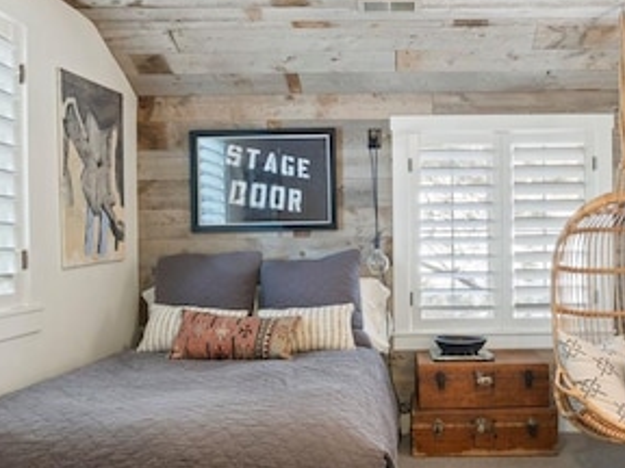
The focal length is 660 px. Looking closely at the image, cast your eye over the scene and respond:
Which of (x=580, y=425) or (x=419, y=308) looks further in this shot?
(x=419, y=308)

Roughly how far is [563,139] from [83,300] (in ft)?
9.35

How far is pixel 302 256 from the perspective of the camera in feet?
13.7

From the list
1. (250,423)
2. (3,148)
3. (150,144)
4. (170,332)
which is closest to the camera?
(250,423)

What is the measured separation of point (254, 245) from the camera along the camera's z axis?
425 cm

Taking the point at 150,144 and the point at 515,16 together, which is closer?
the point at 515,16

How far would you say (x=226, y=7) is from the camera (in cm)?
344

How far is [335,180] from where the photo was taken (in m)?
4.15

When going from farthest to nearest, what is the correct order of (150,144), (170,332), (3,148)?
(150,144), (170,332), (3,148)

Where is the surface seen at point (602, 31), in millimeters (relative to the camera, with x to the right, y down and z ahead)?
(1573, -1100, 3420)

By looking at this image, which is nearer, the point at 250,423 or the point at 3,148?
the point at 250,423

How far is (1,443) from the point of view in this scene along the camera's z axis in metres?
2.17

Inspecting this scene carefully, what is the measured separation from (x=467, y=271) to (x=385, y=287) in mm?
516

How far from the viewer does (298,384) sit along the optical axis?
8.78ft

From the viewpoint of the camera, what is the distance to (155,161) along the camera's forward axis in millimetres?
4343

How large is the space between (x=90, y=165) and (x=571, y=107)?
278 centimetres

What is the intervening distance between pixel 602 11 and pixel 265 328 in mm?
2345

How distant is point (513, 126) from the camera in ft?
12.9

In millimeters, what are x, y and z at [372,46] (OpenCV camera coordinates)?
(349, -1049, 3720)

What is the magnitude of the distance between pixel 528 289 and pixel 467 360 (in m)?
0.66

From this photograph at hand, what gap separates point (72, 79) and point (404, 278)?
2097 millimetres

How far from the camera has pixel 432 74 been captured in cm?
391

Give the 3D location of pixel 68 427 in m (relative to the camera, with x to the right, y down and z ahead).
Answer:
(-0.75, 0.62, 2.24)
